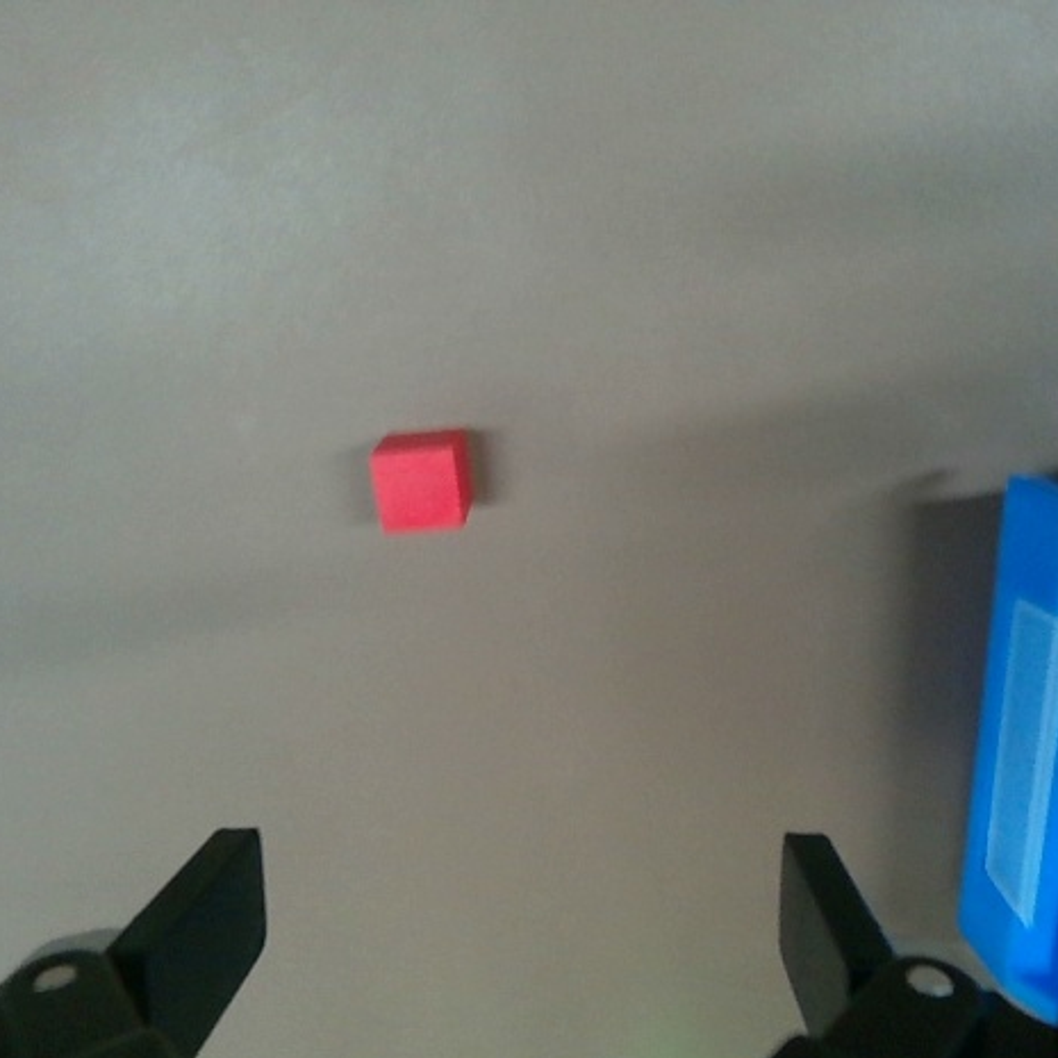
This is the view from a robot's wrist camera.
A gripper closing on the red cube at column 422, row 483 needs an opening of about 4 centimetres.
